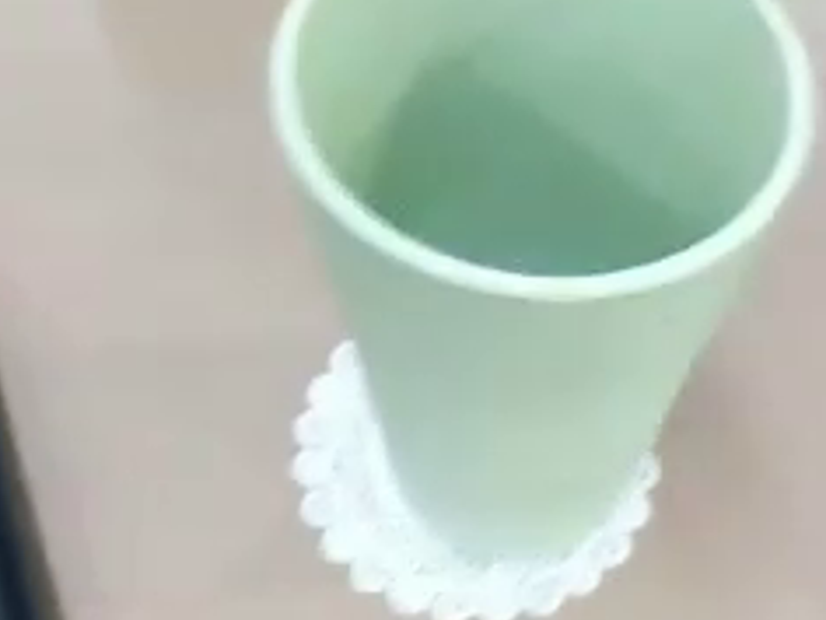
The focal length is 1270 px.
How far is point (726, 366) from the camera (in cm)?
33.6
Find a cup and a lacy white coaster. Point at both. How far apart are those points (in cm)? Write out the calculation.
Cup: at (544, 99), depth ≈ 24.6 cm
Lacy white coaster: at (390, 555), depth ≈ 32.7 cm
Gap across the image ≈ 10.0 cm
Depth gap = 32.7 - 24.6 = 8.1 cm
Distance = √(gap across the image² + depth gap²) = √(10.0² + 8.1²) = 12.9 cm
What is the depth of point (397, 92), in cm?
23.8
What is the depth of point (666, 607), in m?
0.313
